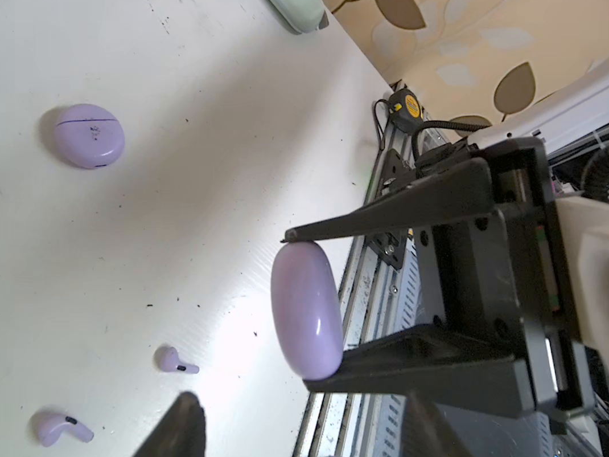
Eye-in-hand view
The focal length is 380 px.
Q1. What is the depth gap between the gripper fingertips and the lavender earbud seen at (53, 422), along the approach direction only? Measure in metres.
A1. Approximately 0.090 metres.

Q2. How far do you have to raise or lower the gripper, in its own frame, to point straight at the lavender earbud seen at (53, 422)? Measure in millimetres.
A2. 130 millimetres down.

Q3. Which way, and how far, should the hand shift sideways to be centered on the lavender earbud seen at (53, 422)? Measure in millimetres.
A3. 151 millimetres left.

